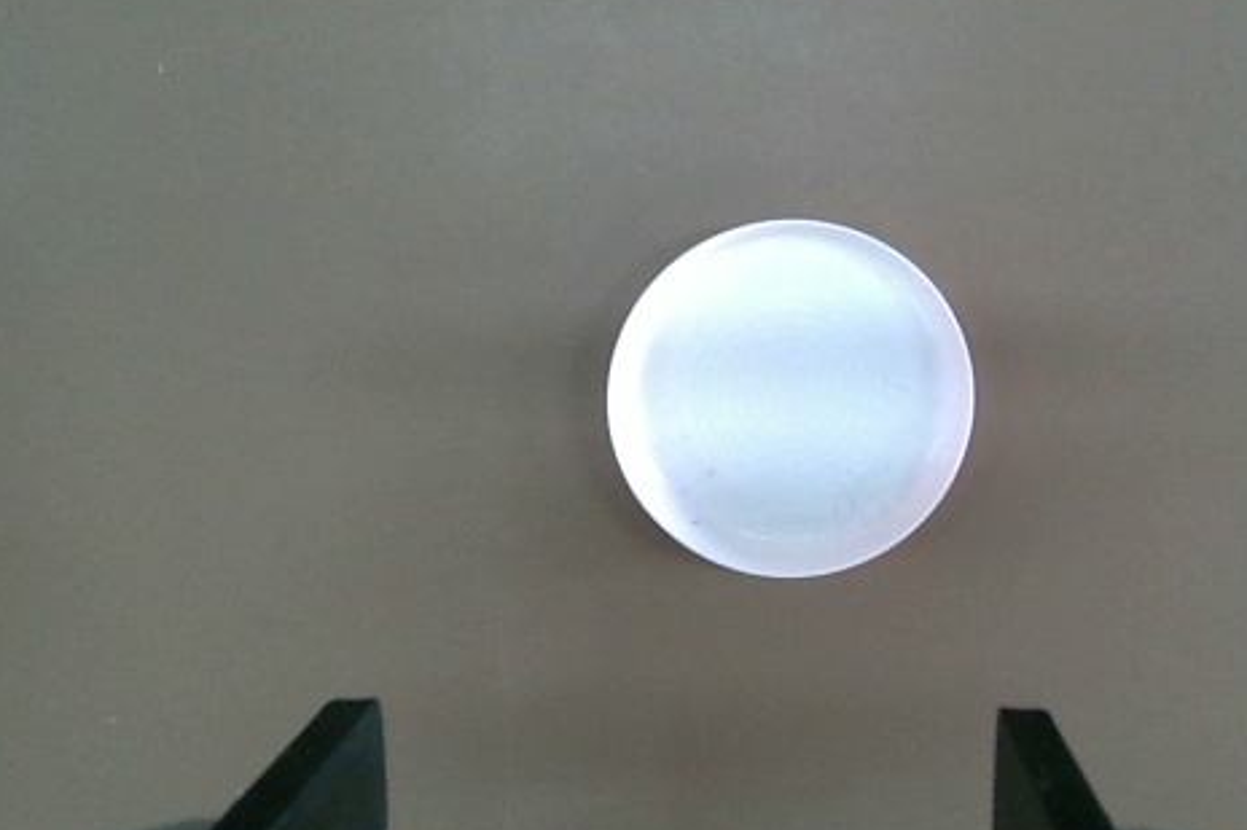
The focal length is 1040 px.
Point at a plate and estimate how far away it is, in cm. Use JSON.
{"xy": [794, 382], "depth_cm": 53.5}
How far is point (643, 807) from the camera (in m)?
0.58
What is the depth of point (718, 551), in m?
0.54
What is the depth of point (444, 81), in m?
0.51
